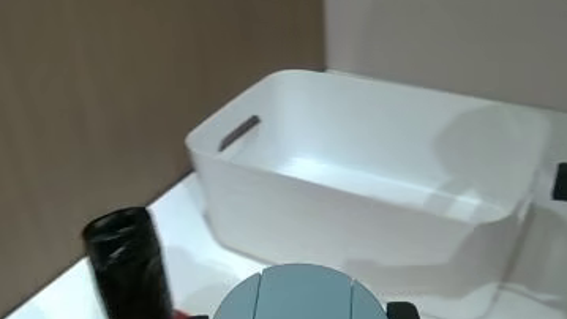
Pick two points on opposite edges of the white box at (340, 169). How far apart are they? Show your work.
True size ~ 30.1 cm
Edges: (196, 127), (522, 224)
Size in pixels = sqrt((522 - 196)**2 + (224 - 127)**2) = 340 px
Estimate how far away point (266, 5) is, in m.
0.81
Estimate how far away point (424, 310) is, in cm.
50.9
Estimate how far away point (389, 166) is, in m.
0.69
